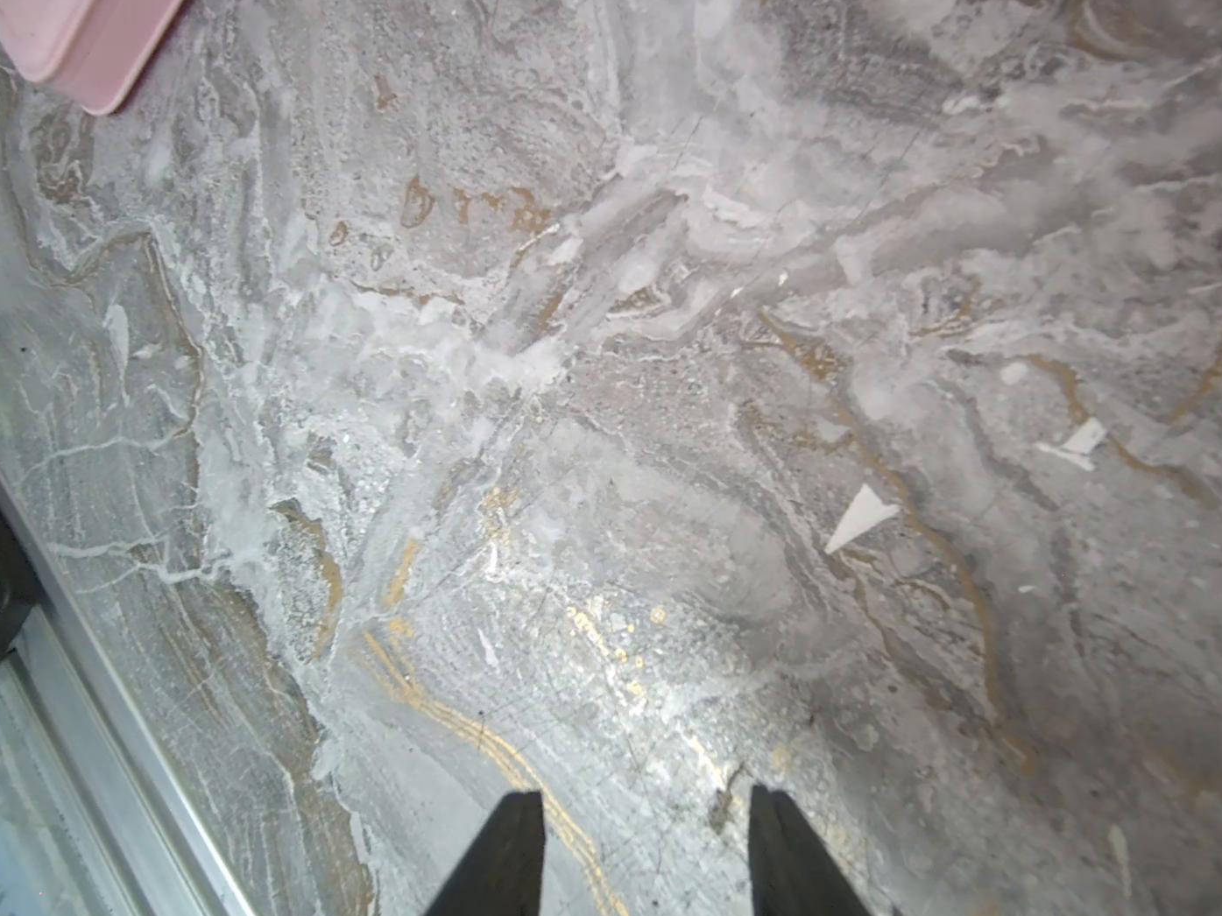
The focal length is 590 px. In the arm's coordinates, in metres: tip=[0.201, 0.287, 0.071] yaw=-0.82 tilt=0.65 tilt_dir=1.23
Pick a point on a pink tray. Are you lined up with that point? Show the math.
Pink tray: pixel (80, 24)
Spot straight below the gripper: (733, 718)
Error right in the image ≈ -0.249 m
Error up in the image ≈ 0.228 m
Image right, in the arm's axes = (cos(yaw), sin(yaw)) = (cos(-0.82), sin(-0.82)) = (0.682, -0.731)
Image up, in the arm's axes = (-sin(yaw), cos(yaw)) = (0.731, 0.682)
Move = error right × image right + error up × image up = -0.249 × (0.682, -0.731) + 0.228 × (0.731, 0.682) = (-0.003, 0.338) m
Goal = tip + move = (0.201, 0.287) + (-0.003, 0.338) = (0.198, 0.625) m
Distance to move = √((-0.003)² + 0.338²) = 0.338 m
Lined up (within 0.02 m)? 0.338 ≥ 0.02, so no
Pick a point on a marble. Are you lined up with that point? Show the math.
Marble: pixel (448, 346)
Spot straight below the gripper: (733, 718)
Error right in the image ≈ -0.093 m
Error up in the image ≈ 0.102 m
Image right, in the arm's axes = (cos(yaw), sin(yaw)) = (cos(-0.82), sin(-0.82)) = (0.682, -0.731)
Image up, in the arm's axes = (-sin(yaw), cos(yaw)) = (0.731, 0.682)
Move = error right × image right + error up × image up = -0.093 × (0.682, -0.731) + 0.102 × (0.731, 0.682) = (0.011, 0.138) m
Goal = tip + move = (0.201, 0.287) + (0.011, 0.138) = (0.212, 0.425) m
Distance to move = √(0.011² + 0.138²) = 0.138 m
Lined up (within 0.02 m)? 0.138 ≥ 0.02, so no
